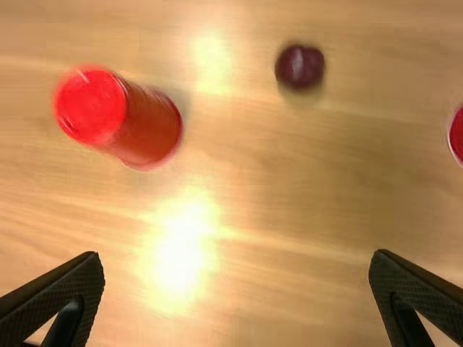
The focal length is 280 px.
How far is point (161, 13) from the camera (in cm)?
33.4
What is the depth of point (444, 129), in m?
0.309
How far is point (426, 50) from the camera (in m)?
0.311
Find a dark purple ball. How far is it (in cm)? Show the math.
Location: (300, 66)
Opposite edges: (275, 67), (324, 67)
Size in the image = 324 − 275 = 49 px
Actual size ≈ 5.0 cm
Distance = focal length × actual size / size in the image = 280 × 5.0 / 49 = 28.6 cm
